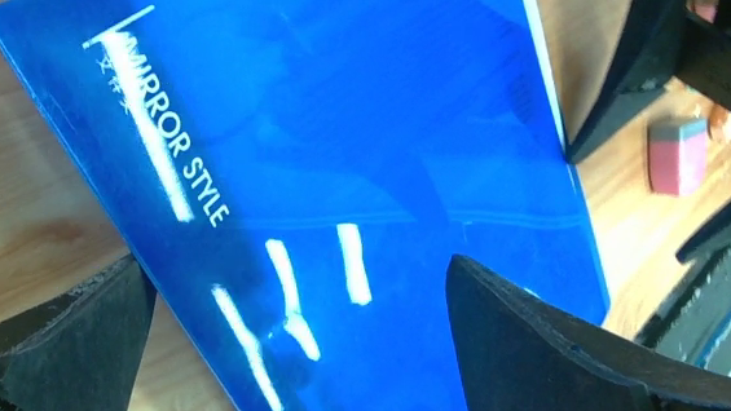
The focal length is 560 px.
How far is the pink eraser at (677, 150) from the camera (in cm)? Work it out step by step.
True span ≈ 5.2 cm
Opposite edges: (677, 119), (677, 195)
Span in pixels = 195 − 119 = 76 px
Distance = focal length × true span / span in pixels = 560 × 5.2 / 76 = 38.3 cm
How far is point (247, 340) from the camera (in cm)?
18.6
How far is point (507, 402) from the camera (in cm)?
10.1
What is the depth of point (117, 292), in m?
0.117
